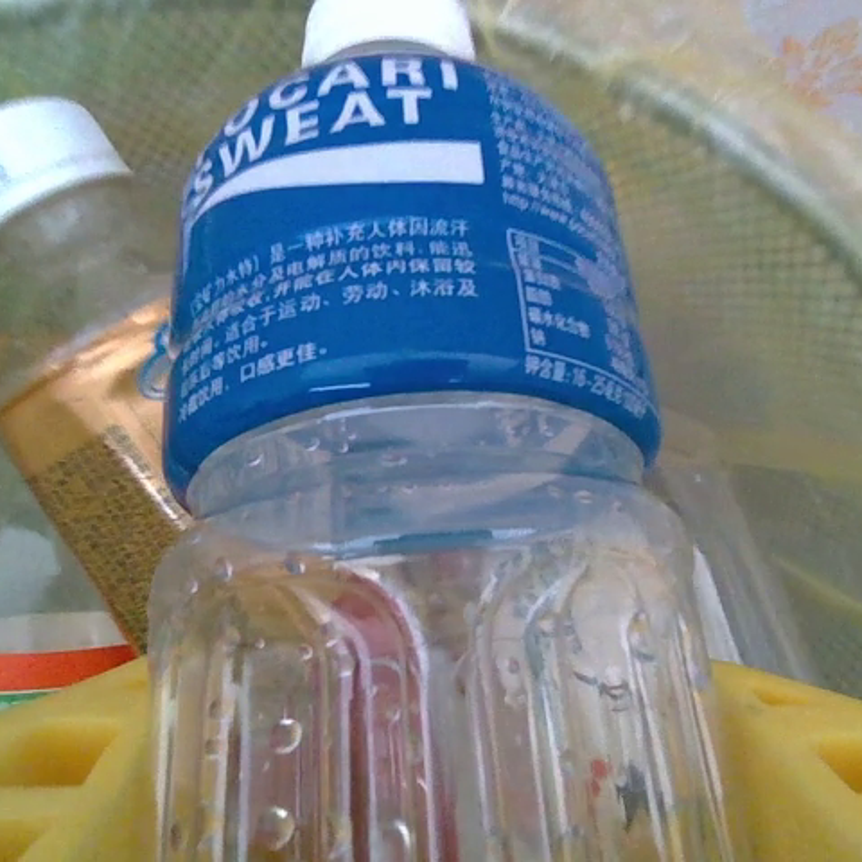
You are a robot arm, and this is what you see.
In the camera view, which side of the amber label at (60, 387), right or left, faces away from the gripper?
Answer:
Left.
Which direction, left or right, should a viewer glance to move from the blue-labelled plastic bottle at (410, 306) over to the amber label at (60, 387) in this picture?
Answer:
Left.
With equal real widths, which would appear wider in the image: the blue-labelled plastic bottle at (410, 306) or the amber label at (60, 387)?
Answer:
The blue-labelled plastic bottle.
